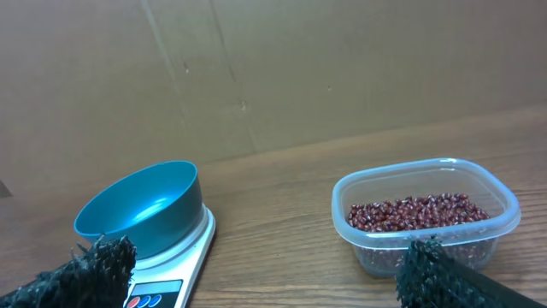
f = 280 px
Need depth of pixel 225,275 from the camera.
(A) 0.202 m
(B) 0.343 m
(B)
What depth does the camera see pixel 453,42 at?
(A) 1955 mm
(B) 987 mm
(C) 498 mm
(C)
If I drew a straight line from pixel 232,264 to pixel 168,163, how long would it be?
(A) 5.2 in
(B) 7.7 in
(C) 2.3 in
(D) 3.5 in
(B)
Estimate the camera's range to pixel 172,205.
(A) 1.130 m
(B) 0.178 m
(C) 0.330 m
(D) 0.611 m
(C)
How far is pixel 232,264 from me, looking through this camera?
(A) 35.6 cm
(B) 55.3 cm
(A)
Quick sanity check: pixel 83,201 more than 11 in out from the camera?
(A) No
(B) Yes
(B)
